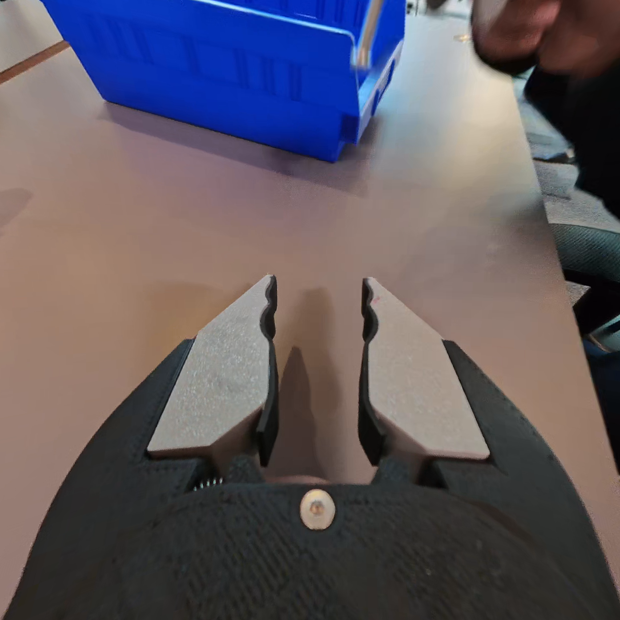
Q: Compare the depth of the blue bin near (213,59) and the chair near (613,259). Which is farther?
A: the chair
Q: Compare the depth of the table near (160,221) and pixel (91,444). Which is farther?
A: the table near (160,221)
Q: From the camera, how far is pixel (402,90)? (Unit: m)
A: approx. 0.37 meters
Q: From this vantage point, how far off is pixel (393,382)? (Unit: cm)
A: approx. 8 centimeters
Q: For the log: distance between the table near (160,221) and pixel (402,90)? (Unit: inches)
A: approx. 14 inches
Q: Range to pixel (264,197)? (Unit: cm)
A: approx. 26 centimeters
